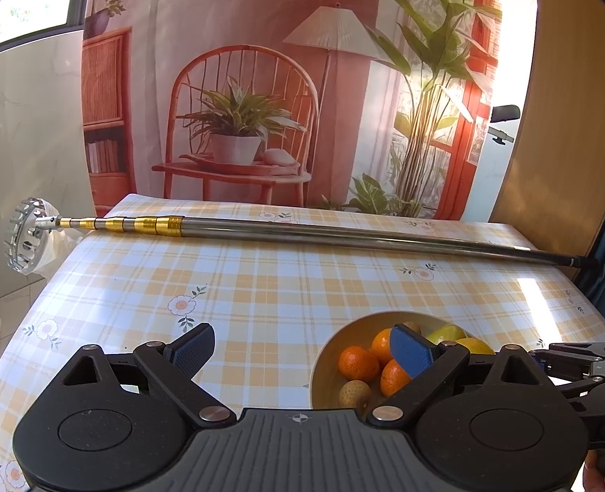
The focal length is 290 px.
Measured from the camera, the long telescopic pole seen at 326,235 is 41.6cm away.
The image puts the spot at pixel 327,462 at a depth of 4.4cm.
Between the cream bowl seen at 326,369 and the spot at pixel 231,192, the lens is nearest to the cream bowl seen at 326,369.
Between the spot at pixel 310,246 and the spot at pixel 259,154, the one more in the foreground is the spot at pixel 310,246.
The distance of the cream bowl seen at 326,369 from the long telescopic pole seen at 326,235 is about 22.4cm.
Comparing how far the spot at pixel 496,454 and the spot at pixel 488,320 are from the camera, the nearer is the spot at pixel 496,454.
